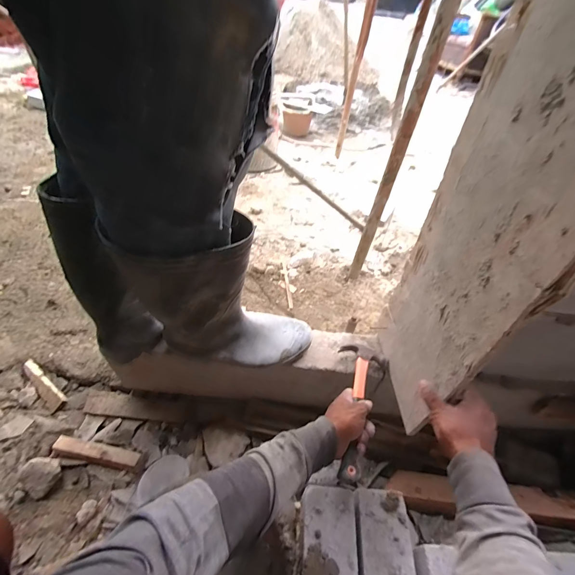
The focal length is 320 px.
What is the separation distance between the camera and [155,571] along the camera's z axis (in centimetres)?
27.5

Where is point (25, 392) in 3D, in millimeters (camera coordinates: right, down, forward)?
(-652, 260, 789)

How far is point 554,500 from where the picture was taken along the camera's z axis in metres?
0.668

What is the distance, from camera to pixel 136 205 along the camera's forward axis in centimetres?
29.3

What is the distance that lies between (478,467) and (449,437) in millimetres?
46

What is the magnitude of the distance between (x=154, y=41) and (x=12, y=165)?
75.69 inches

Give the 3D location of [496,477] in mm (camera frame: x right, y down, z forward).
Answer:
(229, 208, 348)

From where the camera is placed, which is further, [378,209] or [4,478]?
[378,209]

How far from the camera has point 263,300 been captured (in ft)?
3.612

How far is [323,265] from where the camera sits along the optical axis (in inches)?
50.13

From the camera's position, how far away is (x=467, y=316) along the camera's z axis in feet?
1.311

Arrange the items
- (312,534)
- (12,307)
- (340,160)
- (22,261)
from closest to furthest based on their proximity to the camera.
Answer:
(312,534) → (12,307) → (22,261) → (340,160)

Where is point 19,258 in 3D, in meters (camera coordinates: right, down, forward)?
(-0.968, -0.103, 1.144)

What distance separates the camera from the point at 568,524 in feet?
2.135

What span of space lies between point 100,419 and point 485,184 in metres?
0.903

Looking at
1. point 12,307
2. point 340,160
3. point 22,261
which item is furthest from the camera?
point 340,160

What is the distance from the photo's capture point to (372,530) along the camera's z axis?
47.7 cm

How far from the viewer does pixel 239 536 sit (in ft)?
1.118

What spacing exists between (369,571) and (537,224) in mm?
495

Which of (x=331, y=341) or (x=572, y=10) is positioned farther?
(x=331, y=341)

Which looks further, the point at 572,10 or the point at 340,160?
the point at 340,160

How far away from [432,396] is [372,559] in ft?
0.821

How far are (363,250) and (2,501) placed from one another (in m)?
1.116
